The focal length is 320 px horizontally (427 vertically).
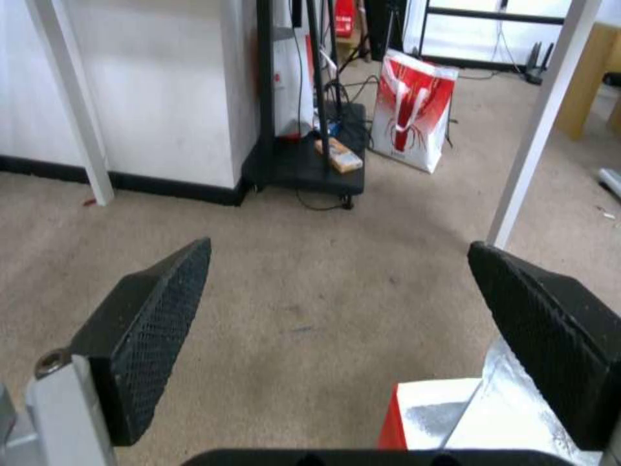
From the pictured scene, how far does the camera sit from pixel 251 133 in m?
1.129

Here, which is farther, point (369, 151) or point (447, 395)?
point (369, 151)

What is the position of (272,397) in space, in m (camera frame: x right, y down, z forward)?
(-0.078, 0.234, 0.610)

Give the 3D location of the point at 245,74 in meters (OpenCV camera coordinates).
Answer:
(-0.216, -0.389, 1.004)

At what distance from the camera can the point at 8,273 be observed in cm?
79.4

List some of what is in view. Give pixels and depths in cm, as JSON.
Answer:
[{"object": "black stand", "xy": [311, 169], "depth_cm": 108.5}]

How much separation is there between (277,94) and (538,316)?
1057mm

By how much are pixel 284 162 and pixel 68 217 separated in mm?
686

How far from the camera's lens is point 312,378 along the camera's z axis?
2.113 ft

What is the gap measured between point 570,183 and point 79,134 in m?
1.812

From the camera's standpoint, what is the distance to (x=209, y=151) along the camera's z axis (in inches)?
38.34

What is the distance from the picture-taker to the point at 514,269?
0.323ft

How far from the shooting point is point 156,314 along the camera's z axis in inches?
3.04

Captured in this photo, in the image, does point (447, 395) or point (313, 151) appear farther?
point (313, 151)

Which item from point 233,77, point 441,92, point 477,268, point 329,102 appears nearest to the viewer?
point 477,268

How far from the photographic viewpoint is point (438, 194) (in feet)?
3.892

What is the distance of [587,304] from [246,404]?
1.951 ft

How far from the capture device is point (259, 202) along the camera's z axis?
1069mm
